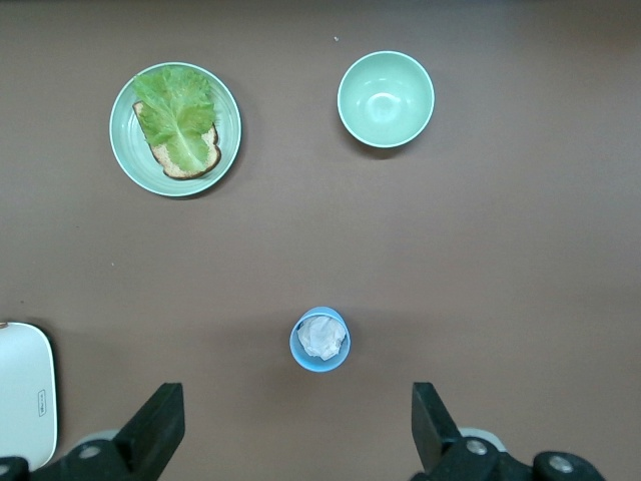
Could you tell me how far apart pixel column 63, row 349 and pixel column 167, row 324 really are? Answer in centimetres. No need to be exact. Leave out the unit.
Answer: 18
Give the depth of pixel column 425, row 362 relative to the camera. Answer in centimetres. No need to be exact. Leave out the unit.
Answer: 61
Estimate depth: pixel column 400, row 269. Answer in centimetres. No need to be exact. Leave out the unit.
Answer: 60
